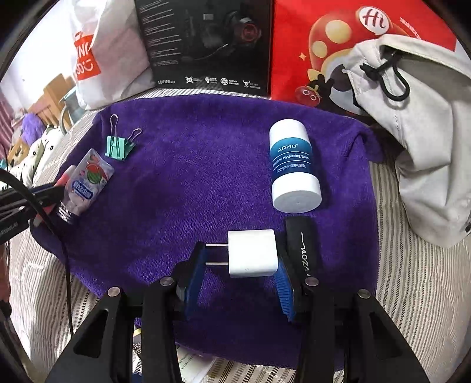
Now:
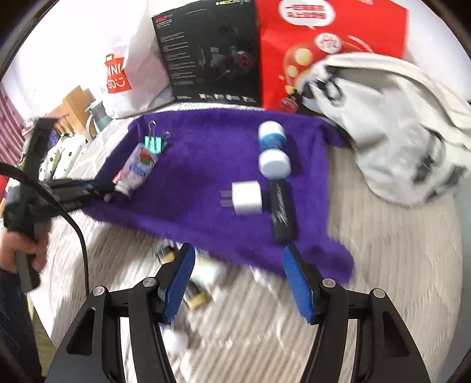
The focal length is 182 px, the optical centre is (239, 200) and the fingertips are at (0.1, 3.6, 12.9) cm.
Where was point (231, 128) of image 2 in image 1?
[224, 122]
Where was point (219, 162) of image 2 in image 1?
[205, 175]
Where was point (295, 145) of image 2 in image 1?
[319, 155]
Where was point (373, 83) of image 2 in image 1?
[442, 88]
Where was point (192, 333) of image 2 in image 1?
out of view
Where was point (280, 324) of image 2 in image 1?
out of view
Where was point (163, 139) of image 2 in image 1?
[129, 139]
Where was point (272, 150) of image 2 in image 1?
[296, 172]
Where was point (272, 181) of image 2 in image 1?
[290, 218]
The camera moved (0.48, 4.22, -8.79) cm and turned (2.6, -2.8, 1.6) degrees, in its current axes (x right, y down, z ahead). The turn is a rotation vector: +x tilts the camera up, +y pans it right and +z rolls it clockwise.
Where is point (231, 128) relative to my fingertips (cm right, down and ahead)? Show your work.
Same point in image 1: (224, 122)
Lens distortion: small
With the camera's turn undone = (224, 122) rotated by (-2.6, 2.8, -1.6) degrees = (231, 132)
Disparity in y = 132 - 128 = 4 px, too small to triangulate
Estimated depth ~ 27.5 cm
Right of the camera ~ -1.3 cm
Down from the camera ~ -11.7 cm
From the fingertips = (right, down, depth) - fingertips = (-1.3, -11.7, 27.5) - (0.1, 3.6, 12.9) = (-1.4, -15.3, 14.6) cm
Between the fingers? no
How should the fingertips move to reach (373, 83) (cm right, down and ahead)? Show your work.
Same point in image 1: (442, 88)
Lens distortion: too large to triangulate
Estimated depth ~ 12.6 cm
Right of the camera ~ 14.7 cm
Down from the camera ~ -12.9 cm
From the fingertips = (right, down, depth) - fingertips = (14.7, -12.9, 12.6) - (0.1, 3.6, 12.9) = (14.6, -16.5, -0.3) cm
Between the fingers? no
